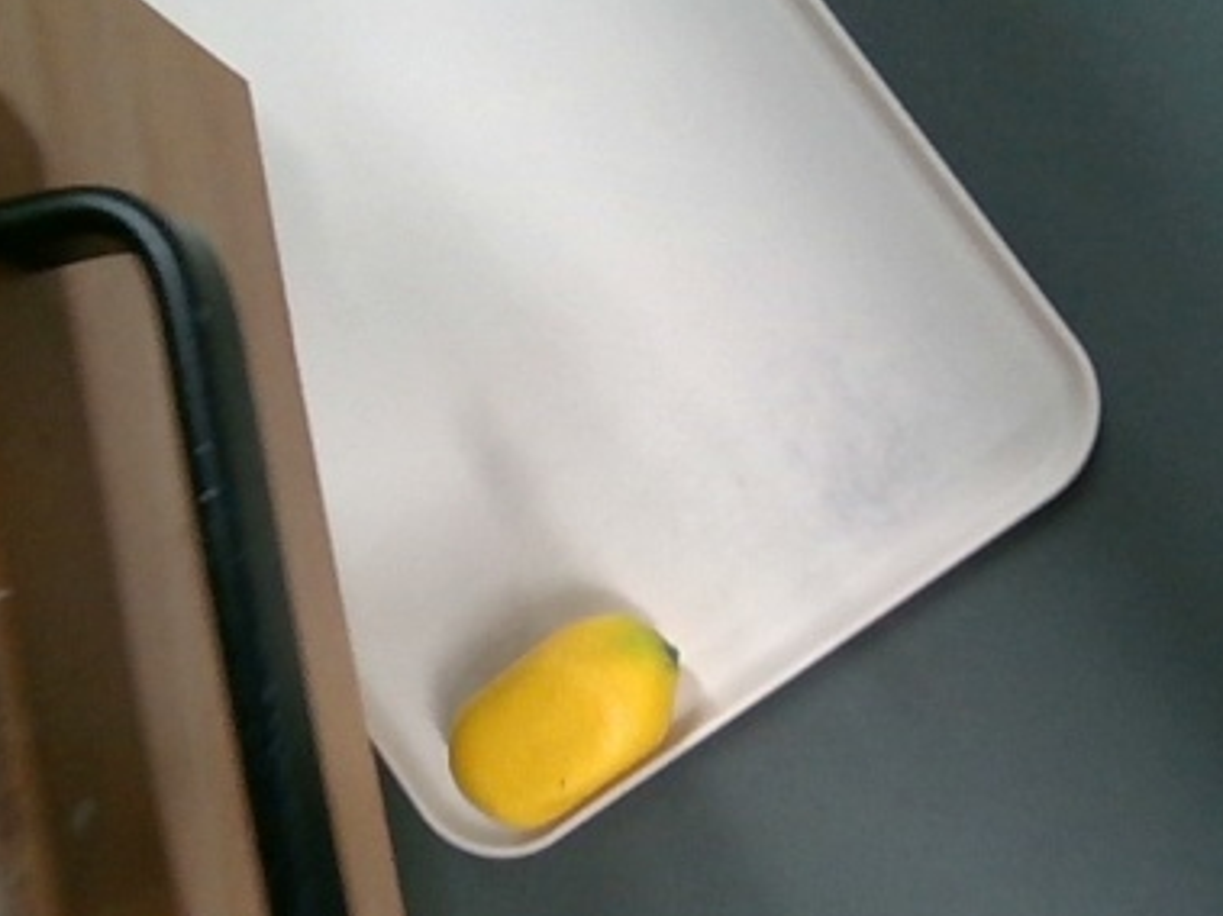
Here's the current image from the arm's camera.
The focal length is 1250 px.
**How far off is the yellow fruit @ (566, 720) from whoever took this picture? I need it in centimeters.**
38.2 centimeters.

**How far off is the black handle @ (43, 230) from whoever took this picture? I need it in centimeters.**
17.6 centimeters.

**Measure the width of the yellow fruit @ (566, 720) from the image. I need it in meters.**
0.046 meters.

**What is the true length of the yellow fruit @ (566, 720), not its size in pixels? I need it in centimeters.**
7.7 centimeters.

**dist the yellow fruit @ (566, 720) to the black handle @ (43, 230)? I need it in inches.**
9.3 inches.

